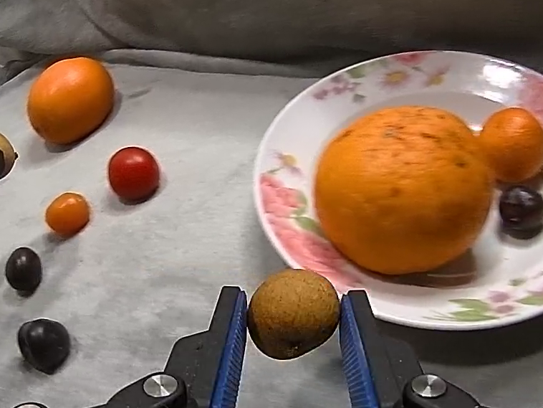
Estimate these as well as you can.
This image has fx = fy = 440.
the mandarin near (402, 186) grip opening: 6.7cm.
the red tomato near (132, 173) depth (from camera): 24.1cm.
range the red tomato near (132, 173) to the floral white plate near (509, 280): 20.1cm.
